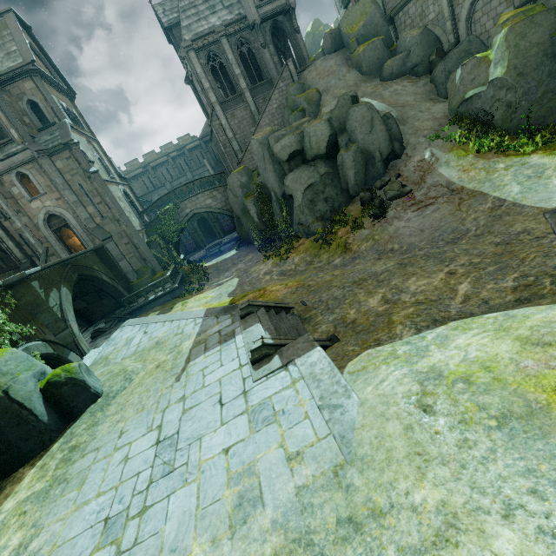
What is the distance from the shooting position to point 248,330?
8992mm

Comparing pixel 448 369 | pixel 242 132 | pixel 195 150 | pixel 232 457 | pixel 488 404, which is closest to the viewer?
pixel 488 404

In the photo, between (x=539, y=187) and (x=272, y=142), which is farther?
(x=272, y=142)

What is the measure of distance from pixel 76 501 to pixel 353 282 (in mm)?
9731

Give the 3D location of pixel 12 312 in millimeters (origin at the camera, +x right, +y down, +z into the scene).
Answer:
(-10807, 1397, 11320)

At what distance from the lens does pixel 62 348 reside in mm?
12586

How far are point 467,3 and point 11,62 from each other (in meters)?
31.0

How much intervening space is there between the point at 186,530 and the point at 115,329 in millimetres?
15292

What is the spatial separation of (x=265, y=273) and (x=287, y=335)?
10129mm

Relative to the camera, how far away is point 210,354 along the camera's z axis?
8.81 metres

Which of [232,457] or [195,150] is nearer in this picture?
[232,457]

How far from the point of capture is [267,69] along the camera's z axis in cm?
2806

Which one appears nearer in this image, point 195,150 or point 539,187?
point 539,187

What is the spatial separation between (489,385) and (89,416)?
10183 millimetres

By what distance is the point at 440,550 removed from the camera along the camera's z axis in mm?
2494

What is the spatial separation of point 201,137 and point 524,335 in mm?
48921

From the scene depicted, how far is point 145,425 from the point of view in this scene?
7.04 meters

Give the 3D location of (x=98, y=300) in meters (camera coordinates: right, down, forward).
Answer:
(-13.36, 1.65, 20.70)

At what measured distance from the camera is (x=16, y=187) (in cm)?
2036

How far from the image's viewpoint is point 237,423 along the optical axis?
5695mm

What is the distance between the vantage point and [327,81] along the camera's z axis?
23219 millimetres

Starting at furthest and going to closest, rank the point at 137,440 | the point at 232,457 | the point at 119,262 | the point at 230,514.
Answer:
the point at 119,262 > the point at 137,440 > the point at 232,457 > the point at 230,514

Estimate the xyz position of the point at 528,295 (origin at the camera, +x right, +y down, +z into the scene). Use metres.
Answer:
(5.66, 0.40, 6.28)
